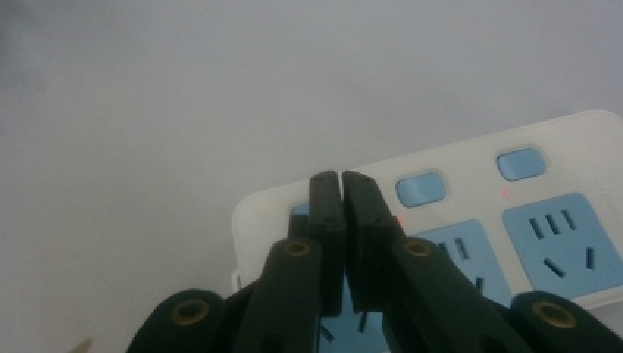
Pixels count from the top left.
camera-to-power strip near (470, 221) distance (centimetres): 12
estimated depth of the point at (296, 175) (centimetres): 16
distance camera to the point at (157, 183) (centimetres): 16
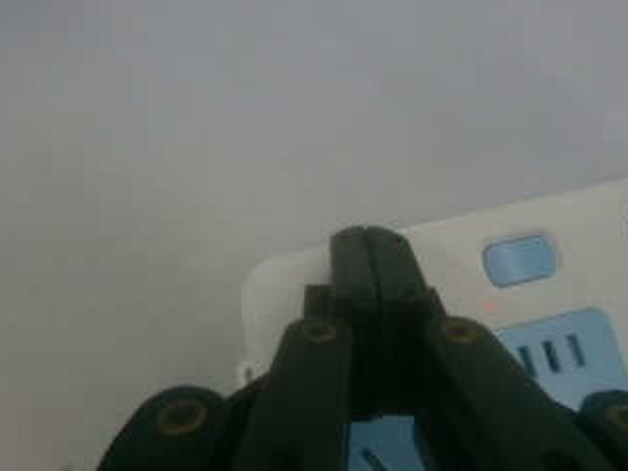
camera-to-point at (197, 336) distance (centimetres): 14
estimated depth of the point at (585, 216) (centimetres): 11
distance camera to the white power strip near (589, 210) (centimetres): 11
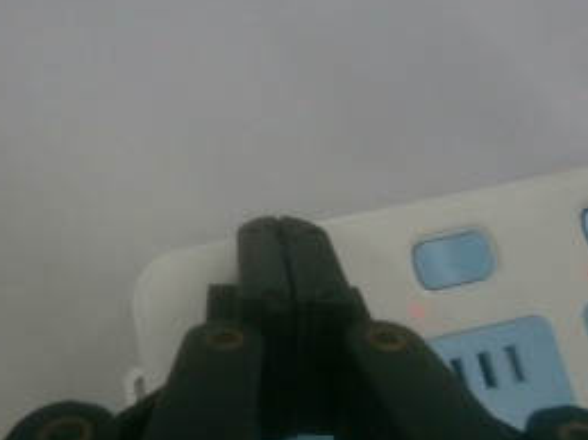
camera-to-point at (175, 207) distance (centimetres): 14
estimated depth of the white power strip near (546, 284) (centimetres): 12
distance camera to the point at (421, 66) (centimetres): 16
